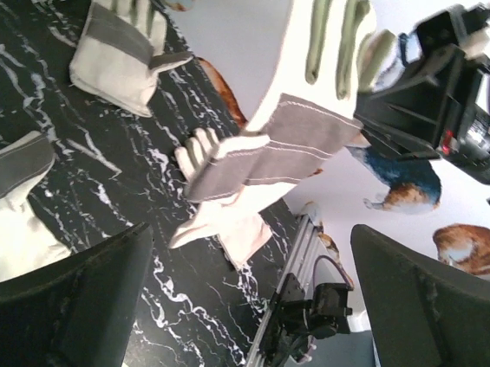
[request] The work glove at pixel 303,122 - right of the hand or not? Format: JSON
[reply] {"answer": true}
[request] How much reach is still needed along the approach axis to get level with the work glove at pixel 303,122 in cm? Format: JSON
[reply] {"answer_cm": 11.2}
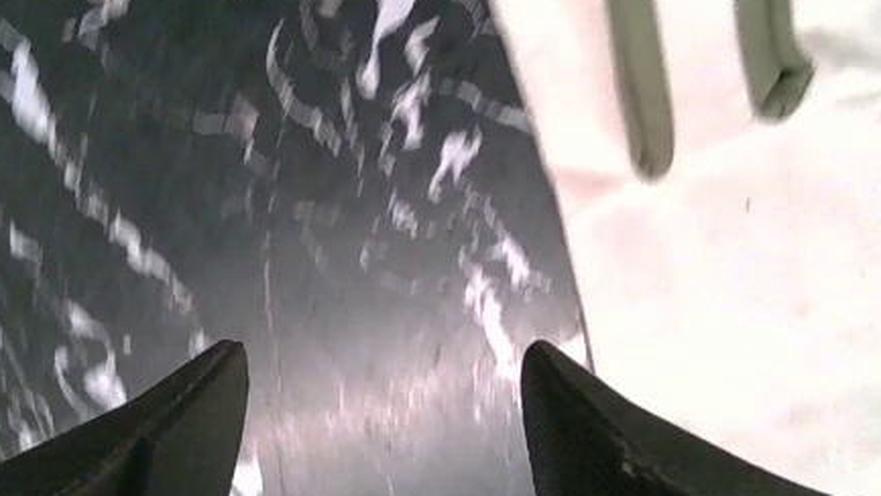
[request] The glove at pixel 806,226 - right of the hand or not? Format: JSON
[reply] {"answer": true}
[request] How much reach is still needed along the approach axis to get level with the glove at pixel 806,226 in cm? Format: JSON
[reply] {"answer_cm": 6.6}
